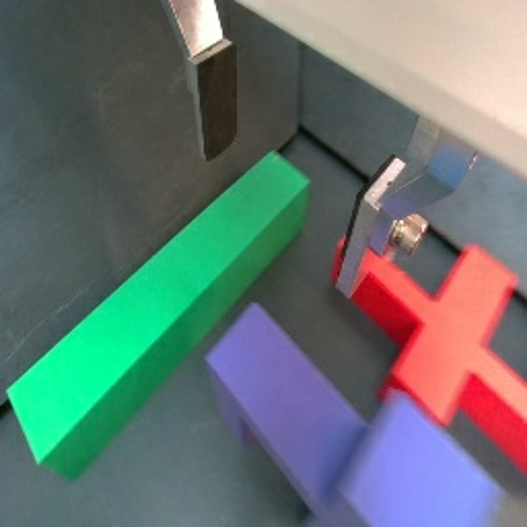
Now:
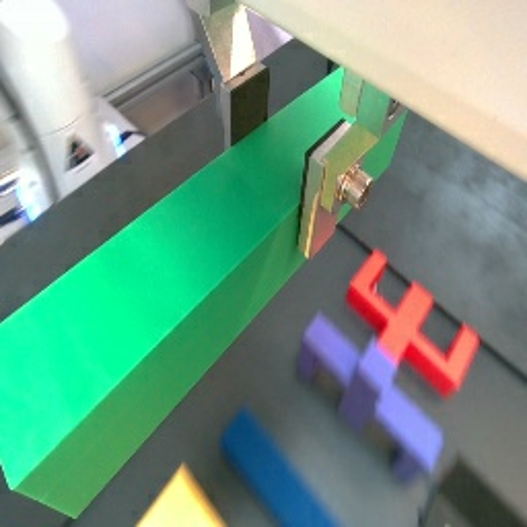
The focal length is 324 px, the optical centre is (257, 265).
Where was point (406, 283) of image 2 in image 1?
[448, 251]
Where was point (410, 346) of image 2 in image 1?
[470, 380]
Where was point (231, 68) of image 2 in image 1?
moved
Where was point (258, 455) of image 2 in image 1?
out of view
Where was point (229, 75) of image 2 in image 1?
moved
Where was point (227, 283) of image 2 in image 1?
moved
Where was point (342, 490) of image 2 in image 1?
out of view
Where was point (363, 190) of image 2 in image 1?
moved
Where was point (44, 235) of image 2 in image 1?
out of view
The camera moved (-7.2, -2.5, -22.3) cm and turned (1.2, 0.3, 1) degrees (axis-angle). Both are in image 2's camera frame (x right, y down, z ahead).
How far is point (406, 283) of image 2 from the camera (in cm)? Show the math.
Same point in image 1: (448, 251)
Lens distortion: small
Without the rotation = (448, 251) rotated by (-1.2, -0.3, -1) degrees = (445, 255)
Shift in x = 445 - 406 = 39 px
Pixels from centre = 445 - 257 = 188 px
Depth = (focal length * move right - pixels from centre * move ahead) / shift = (324 * (-7.2) - 188 * (-22.3)) / 39 = (-2332.8 - (-4192.4)) / 39 = 1859.6 / 39 = 47.7 cm
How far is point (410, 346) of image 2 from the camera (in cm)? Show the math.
Same point in image 1: (470, 380)
Lens distortion: small, but non-square pixels can throw off triangulation
Depth ~ 40.9 cm
